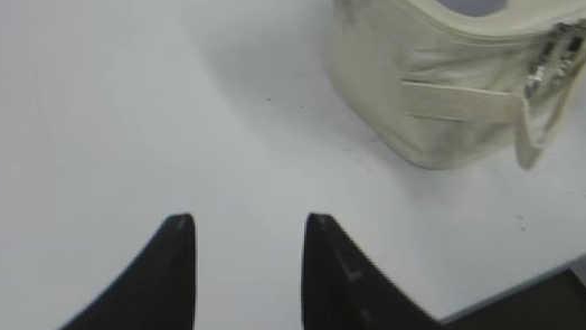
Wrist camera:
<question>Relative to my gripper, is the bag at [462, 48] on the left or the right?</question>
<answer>That's right.</answer>
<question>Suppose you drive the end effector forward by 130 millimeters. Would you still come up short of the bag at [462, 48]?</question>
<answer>Yes</answer>
